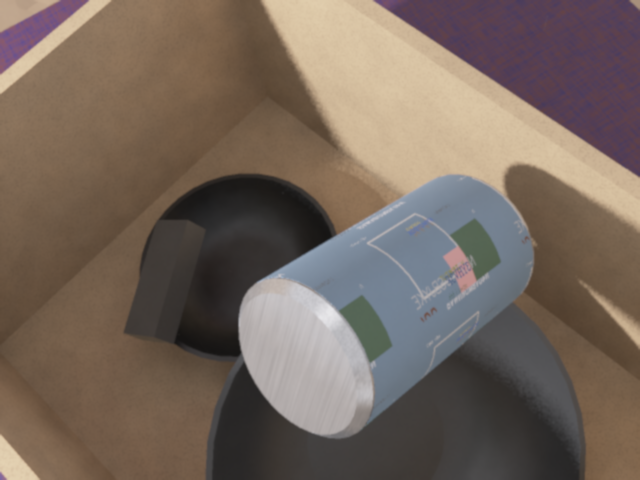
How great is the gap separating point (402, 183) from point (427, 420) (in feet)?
0.48

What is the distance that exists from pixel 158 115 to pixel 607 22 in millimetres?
315

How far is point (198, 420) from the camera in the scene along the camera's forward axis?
1.648 feet

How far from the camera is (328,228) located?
20.31 inches

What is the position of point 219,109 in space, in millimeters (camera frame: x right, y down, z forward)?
(-65, -85, 557)

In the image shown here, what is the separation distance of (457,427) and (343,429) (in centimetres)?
17.8

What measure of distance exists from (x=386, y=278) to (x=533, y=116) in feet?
0.37

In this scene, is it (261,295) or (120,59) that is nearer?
(261,295)

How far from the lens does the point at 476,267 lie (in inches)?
13.32

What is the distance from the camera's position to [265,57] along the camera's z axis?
54.0 centimetres

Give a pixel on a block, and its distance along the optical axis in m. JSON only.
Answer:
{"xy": [165, 281], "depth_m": 0.483}

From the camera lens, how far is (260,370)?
329 mm

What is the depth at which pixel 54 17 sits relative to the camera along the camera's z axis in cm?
64.7

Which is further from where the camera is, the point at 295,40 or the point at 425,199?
the point at 295,40

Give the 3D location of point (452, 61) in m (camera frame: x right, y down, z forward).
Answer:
(0.060, -0.081, 0.387)

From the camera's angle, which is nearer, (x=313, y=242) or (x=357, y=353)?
(x=357, y=353)

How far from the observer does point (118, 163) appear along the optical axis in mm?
511

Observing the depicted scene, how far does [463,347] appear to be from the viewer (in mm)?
461
